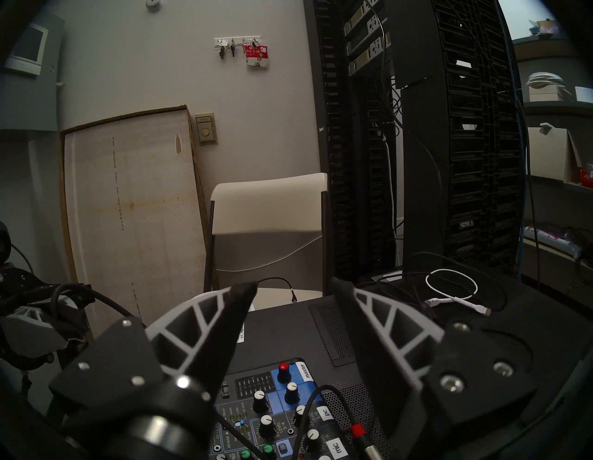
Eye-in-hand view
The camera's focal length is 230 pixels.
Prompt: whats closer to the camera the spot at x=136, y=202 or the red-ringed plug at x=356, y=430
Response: It looks like the red-ringed plug at x=356, y=430 is nearer.

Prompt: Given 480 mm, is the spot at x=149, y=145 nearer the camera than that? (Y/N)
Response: N

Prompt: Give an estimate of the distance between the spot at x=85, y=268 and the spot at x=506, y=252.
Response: Somewhere around 154.4 cm.

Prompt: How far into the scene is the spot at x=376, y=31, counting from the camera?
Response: Estimated at 66.1 cm.

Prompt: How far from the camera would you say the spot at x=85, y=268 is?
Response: Estimated at 85.7 cm.

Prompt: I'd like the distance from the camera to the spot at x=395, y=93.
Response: 106.1 cm, roughly.

